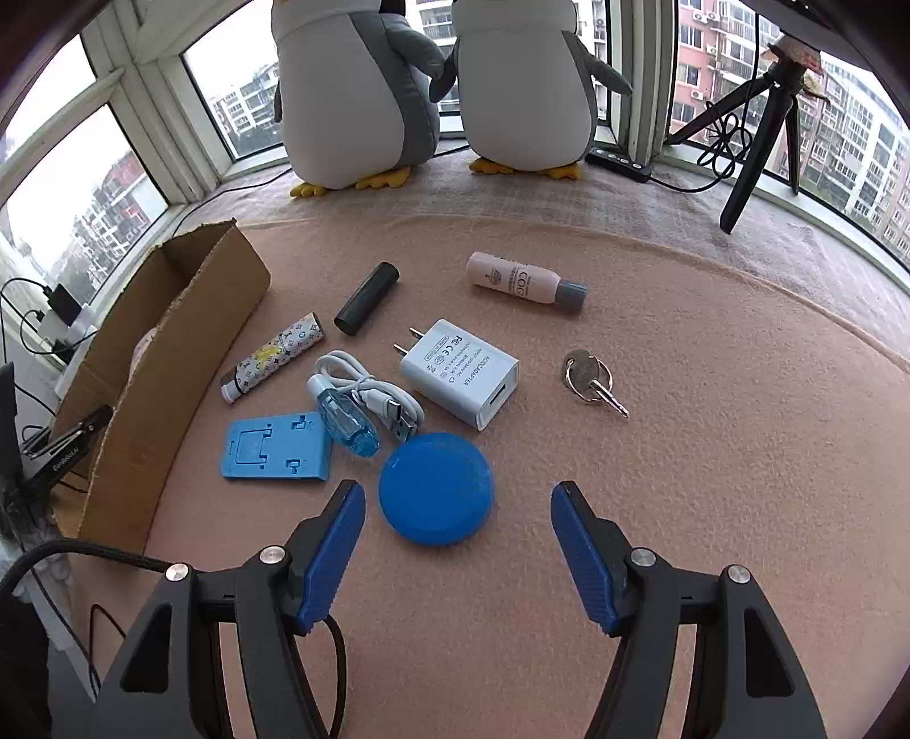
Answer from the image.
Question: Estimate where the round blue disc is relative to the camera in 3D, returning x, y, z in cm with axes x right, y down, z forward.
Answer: (-0.9, 3.6, 14.3)

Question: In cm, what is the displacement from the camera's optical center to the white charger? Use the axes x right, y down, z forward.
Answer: (0.3, -1.0, 15.7)

